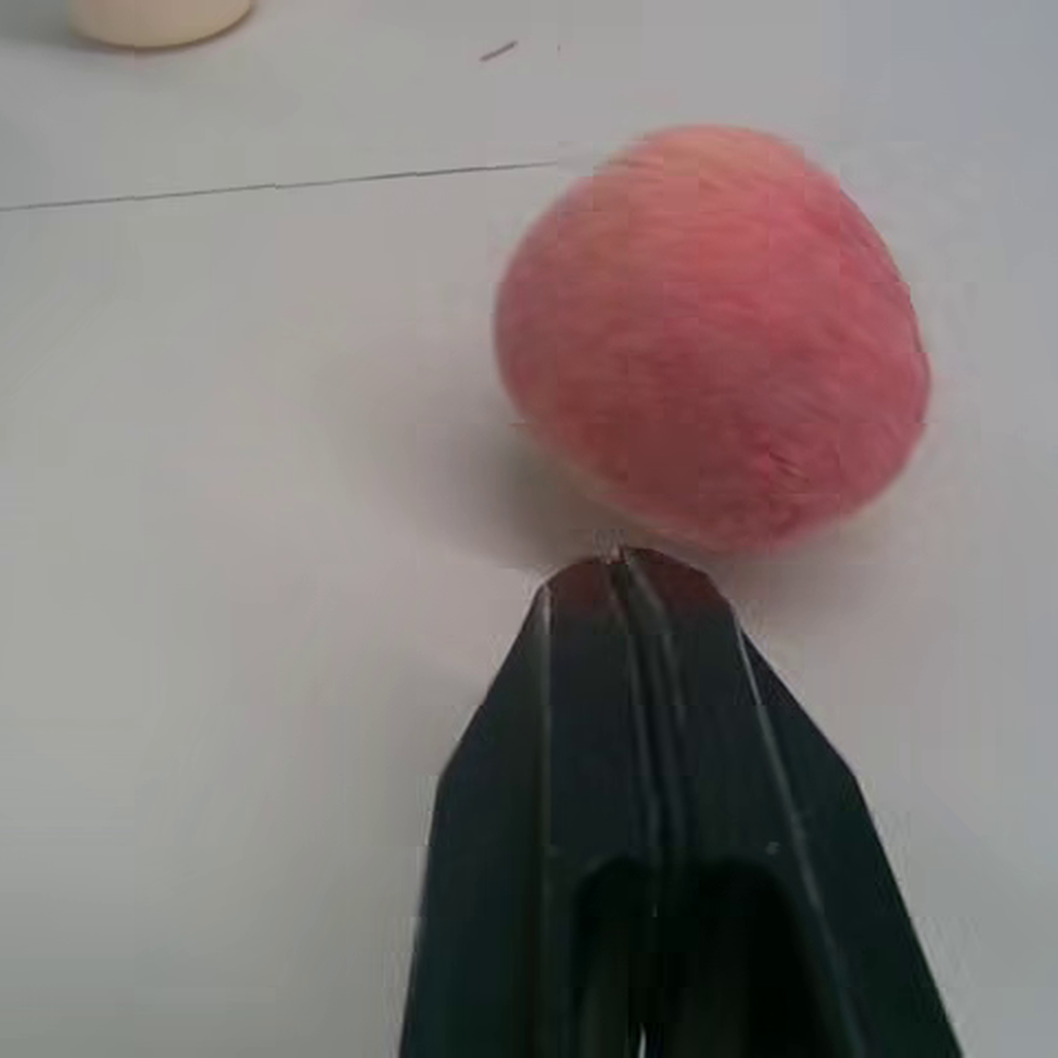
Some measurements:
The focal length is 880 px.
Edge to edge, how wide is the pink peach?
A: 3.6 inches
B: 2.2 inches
B: 2.2 inches
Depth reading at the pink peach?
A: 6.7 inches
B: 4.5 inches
B: 4.5 inches
